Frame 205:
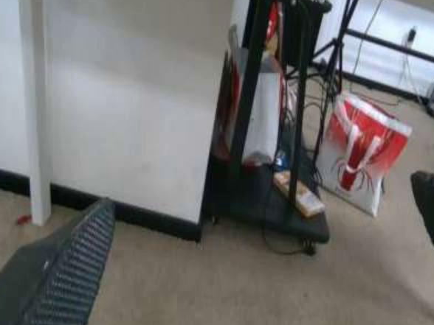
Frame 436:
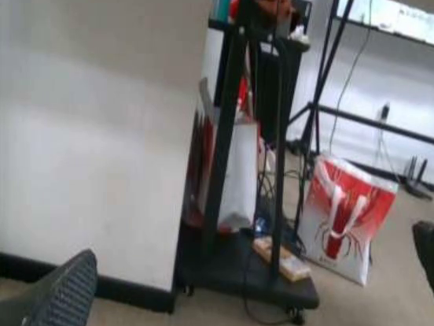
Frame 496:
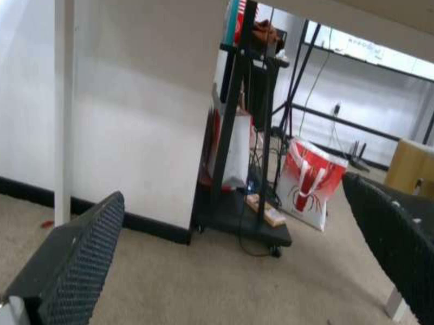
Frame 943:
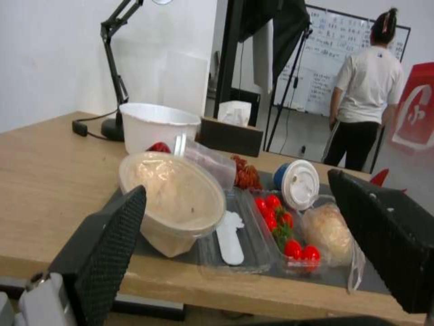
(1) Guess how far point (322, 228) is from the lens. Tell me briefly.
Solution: Close to 35.2 centimeters.
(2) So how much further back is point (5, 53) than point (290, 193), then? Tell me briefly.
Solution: It's 29.4 centimeters deeper.
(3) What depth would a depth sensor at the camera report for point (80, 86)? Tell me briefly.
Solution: 80.1 centimeters.
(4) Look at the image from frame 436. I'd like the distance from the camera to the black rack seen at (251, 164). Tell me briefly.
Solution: It's about 112.3 centimeters away.
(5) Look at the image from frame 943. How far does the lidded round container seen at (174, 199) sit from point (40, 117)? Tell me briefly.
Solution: It comes to 77.0 centimeters.
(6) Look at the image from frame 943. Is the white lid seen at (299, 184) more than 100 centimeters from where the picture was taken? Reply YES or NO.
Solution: NO.
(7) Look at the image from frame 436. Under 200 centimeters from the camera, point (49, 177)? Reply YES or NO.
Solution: YES.
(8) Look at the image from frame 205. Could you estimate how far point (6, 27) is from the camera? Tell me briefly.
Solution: It's 87.4 centimeters away.
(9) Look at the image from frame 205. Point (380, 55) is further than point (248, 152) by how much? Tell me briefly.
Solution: I'd say 167.3 centimeters.
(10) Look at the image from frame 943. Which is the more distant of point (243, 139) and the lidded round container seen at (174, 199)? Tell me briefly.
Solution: It's point (243, 139).
